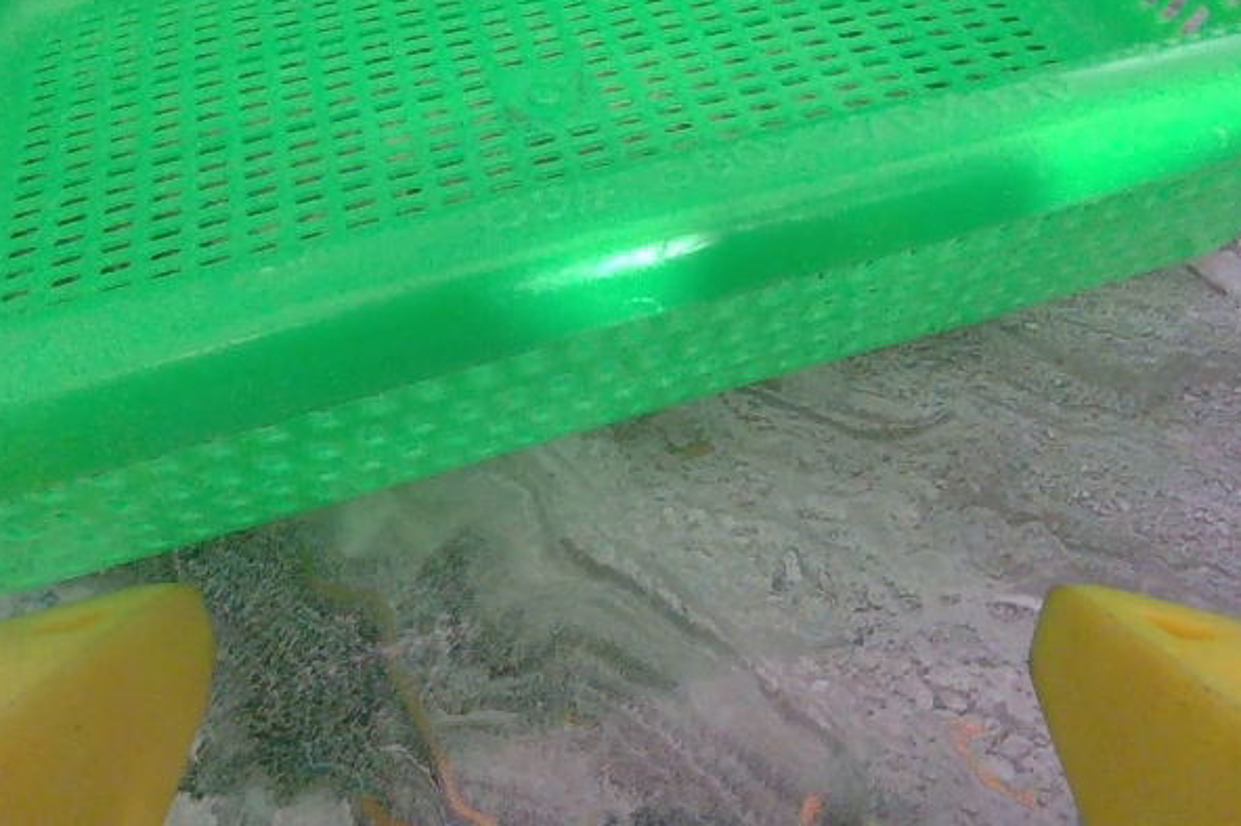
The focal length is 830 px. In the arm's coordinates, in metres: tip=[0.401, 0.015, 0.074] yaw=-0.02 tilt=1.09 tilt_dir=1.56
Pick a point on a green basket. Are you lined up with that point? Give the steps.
Green basket: at (376, 154)
Spot straight below the gripper: (627, 731)
Offset right in the image ≈ -0.063 m
Offset up in the image ≈ 0.133 m
Image right, in the arm's axes = (cos(yaw), sin(yaw)) = (cos(-0.02), sin(-0.02)) = (1.000, -0.020)
Image up, in the arm's axes = (-sin(yaw), cos(yaw)) = (0.020, 1.000)
Move = offset right * image right + offset up * image up = -0.063 * (1.000, -0.020) + 0.133 * (0.020, 1.000) = (-0.060, 0.134) m
New position = tip + move = (0.401, 0.015) + (-0.060, 0.134) = (0.341, 0.149) m
Distance to move = sqrt((-0.060)^2 + 0.134^2) = 0.147 m
Lined up (within 0.02 m)? 0.147 >= 0.02, so no
